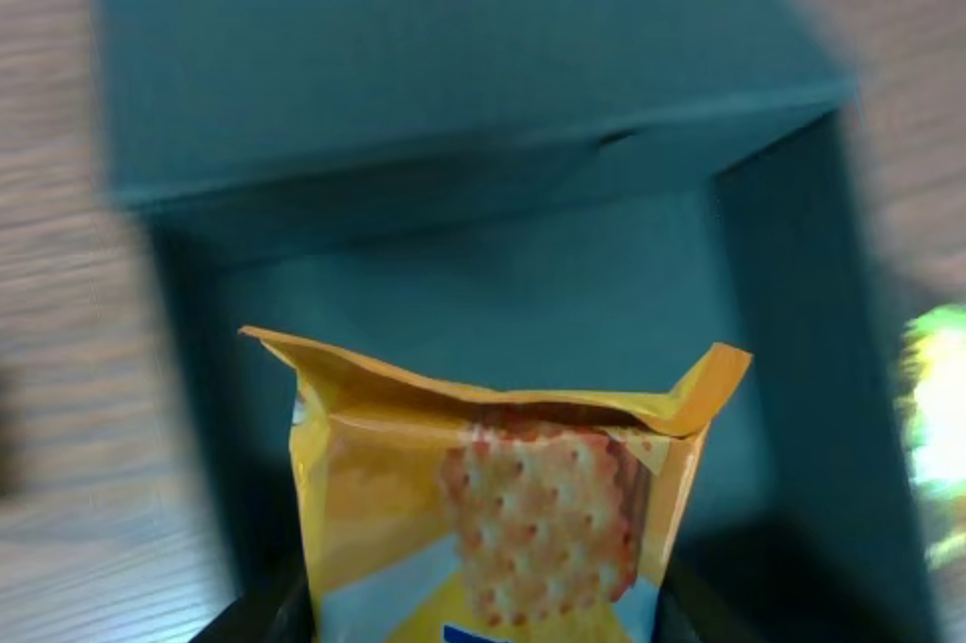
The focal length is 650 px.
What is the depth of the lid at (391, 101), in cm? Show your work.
Real size ≈ 19.2 cm
Edges: (106, 101), (839, 101)
Size in pixels = 839 − 106 = 733 px
Distance = focal length × real size / size in pixels = 650 × 19.2 / 733 = 17.0 cm
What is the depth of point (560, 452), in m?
0.08
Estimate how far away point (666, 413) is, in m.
0.08
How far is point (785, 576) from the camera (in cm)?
25.6
